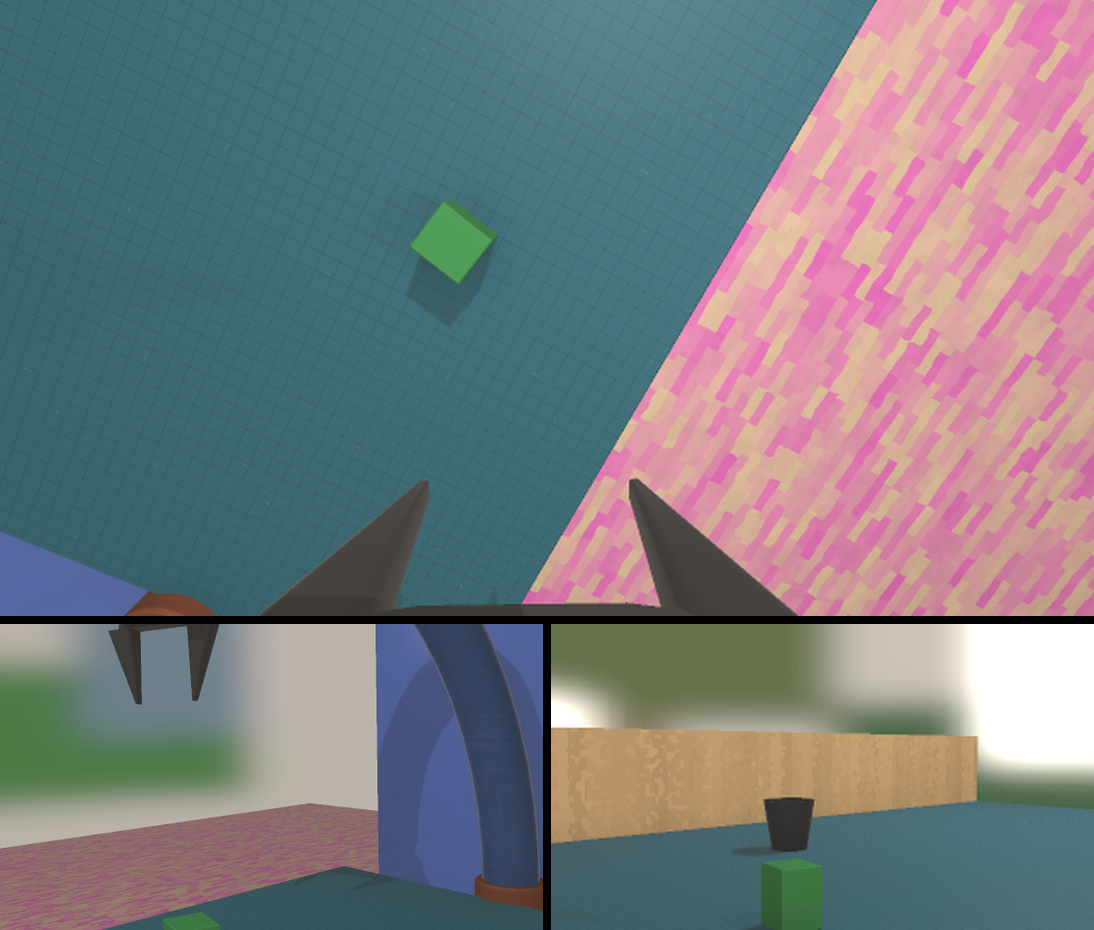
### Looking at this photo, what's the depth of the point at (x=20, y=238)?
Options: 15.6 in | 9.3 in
15.6 in

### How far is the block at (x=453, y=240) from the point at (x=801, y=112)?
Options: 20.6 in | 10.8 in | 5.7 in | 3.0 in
10.8 in

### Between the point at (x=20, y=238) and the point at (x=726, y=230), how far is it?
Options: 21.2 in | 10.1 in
21.2 in

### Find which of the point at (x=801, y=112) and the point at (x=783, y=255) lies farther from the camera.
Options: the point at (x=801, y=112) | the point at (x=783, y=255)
the point at (x=783, y=255)

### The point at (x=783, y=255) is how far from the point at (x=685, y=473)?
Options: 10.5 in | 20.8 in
20.8 in

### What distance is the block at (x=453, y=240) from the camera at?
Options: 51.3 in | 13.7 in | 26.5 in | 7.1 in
13.7 in

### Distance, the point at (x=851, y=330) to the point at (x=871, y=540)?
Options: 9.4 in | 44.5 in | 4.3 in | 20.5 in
20.5 in

